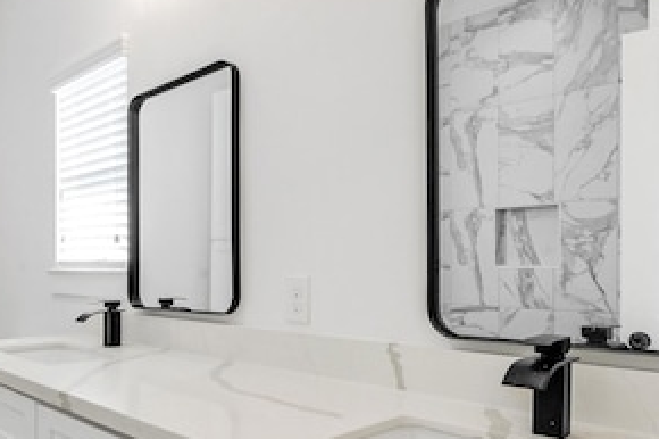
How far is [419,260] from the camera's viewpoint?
1.34m

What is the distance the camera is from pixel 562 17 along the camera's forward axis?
119 centimetres

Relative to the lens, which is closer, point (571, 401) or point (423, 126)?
point (571, 401)

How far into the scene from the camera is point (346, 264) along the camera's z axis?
4.78ft

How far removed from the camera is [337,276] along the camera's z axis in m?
1.47

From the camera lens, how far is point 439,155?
1305 millimetres

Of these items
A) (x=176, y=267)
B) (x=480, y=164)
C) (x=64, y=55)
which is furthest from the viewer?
(x=64, y=55)

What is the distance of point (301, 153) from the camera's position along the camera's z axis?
1.57m

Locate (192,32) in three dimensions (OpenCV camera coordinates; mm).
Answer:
(-439, -571, 1897)

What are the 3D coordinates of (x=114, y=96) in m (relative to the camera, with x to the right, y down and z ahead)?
(-0.82, -0.46, 2.23)

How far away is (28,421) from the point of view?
1287mm

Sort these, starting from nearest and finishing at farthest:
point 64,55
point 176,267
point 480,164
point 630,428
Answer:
point 630,428
point 480,164
point 176,267
point 64,55

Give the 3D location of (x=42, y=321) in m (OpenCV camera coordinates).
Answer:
(-1.28, 0.45, 2.50)

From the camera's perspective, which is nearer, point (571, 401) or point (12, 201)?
point (571, 401)

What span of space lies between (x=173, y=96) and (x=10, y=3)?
1.54m

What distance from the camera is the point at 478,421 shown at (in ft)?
3.50

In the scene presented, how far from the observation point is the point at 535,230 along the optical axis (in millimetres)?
1188

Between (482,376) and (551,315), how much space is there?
0.17 meters

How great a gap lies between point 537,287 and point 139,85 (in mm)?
1489

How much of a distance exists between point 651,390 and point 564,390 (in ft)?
0.48

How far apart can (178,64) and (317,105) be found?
63cm

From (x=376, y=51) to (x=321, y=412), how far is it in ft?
2.66

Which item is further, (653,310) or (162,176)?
(162,176)
